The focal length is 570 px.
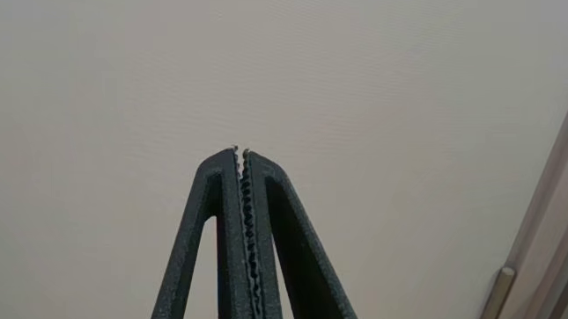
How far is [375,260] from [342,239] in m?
0.06

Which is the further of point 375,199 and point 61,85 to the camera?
point 375,199

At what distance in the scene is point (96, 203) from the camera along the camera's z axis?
1.812 ft

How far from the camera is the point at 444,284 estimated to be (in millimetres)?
717

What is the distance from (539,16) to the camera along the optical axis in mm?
541

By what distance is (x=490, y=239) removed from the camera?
26.96 inches

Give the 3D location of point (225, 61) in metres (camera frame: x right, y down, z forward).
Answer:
(-0.053, -0.086, 0.501)

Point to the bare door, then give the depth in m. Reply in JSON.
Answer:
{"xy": [110, 56], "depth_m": 0.475}

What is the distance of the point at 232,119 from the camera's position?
533 millimetres

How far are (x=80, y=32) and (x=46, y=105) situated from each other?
7.6 cm

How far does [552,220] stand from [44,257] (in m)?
0.56

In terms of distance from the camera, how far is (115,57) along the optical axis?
477 millimetres

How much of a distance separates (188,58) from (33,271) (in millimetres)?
301

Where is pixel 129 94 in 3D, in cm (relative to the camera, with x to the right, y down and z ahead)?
(-14.0, -5.9, 49.7)

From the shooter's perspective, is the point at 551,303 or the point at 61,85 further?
the point at 551,303

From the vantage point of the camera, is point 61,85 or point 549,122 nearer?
point 61,85

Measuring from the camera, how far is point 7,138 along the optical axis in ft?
1.62

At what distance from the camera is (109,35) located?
1.527 ft
